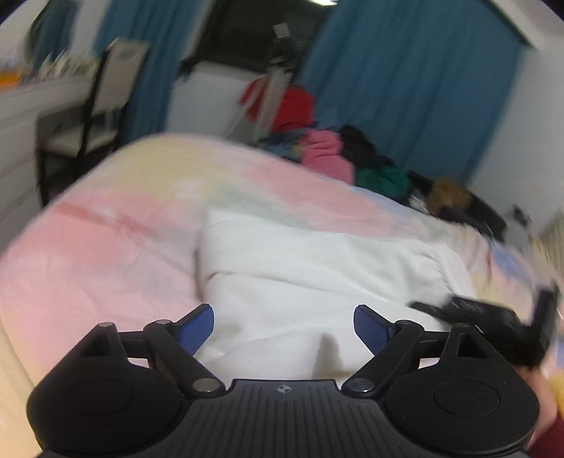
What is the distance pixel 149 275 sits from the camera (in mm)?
279

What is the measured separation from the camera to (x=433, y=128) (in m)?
1.565

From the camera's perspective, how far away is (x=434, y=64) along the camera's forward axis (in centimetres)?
129.0

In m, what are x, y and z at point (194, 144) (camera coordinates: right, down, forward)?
(-0.238, -0.268, 0.646)

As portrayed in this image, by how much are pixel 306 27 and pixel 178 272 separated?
1842 mm

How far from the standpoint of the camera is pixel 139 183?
45.4cm

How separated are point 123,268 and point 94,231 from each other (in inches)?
3.75

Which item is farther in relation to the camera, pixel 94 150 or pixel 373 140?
pixel 373 140

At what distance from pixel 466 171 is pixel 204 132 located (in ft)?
6.798

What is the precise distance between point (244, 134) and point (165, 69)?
2.440 ft

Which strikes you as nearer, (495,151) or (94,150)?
(94,150)

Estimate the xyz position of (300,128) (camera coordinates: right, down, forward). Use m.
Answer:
(0.102, -0.701, 1.490)

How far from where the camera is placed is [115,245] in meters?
0.293

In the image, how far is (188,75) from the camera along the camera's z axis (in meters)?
1.462

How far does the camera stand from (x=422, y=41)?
1.203 meters

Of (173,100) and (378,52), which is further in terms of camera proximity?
(173,100)

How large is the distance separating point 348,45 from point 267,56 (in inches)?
21.75

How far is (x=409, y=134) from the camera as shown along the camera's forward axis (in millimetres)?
1615

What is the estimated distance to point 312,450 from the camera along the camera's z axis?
0.041 metres

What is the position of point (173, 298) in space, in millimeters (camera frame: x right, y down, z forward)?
(-121, 60, 270)

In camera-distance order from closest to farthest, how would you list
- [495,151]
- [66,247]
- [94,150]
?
[66,247] → [94,150] → [495,151]

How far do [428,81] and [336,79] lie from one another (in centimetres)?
67.7

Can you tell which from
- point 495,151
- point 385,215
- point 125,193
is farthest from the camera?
point 495,151
